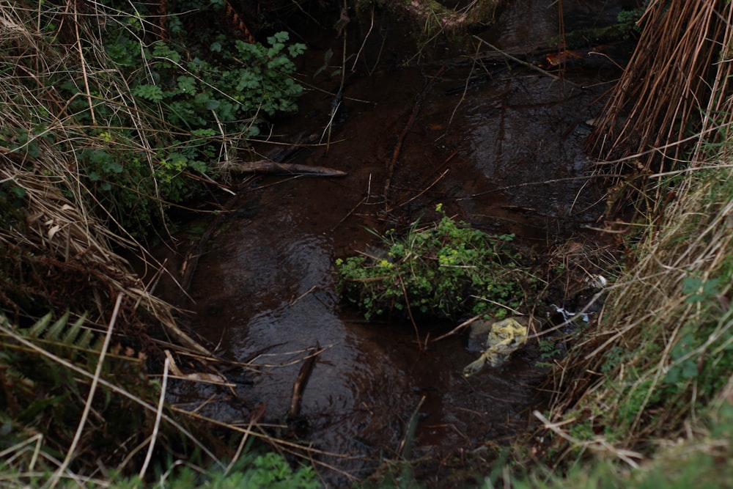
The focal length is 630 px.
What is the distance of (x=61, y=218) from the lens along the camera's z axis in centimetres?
324

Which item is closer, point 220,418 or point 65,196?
point 220,418

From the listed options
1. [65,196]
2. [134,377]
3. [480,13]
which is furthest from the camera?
[480,13]

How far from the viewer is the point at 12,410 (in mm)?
2215

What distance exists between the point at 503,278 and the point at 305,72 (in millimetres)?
3575

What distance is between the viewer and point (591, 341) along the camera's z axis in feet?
9.39

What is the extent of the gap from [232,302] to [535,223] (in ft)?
6.81

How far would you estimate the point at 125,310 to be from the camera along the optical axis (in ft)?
10.5

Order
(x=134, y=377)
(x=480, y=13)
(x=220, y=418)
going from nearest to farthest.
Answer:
(x=134, y=377) < (x=220, y=418) < (x=480, y=13)

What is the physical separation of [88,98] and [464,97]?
3156mm

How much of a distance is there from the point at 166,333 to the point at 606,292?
2.49 meters

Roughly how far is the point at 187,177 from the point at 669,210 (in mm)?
3214

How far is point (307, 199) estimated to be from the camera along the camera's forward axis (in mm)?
4684

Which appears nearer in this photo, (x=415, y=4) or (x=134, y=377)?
(x=134, y=377)

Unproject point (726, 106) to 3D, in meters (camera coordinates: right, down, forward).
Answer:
(2.03, -0.78, 3.53)

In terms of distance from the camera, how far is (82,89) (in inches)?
170

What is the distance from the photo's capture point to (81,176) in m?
3.90

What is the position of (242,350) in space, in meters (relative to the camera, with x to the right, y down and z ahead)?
(-0.70, 0.60, 3.53)

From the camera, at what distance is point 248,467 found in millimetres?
2633

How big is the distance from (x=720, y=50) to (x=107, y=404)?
12.4 feet

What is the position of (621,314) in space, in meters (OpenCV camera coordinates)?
(1.13, 0.31, 2.77)

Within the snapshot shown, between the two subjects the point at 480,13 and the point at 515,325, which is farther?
the point at 480,13

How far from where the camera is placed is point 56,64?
4.23 metres
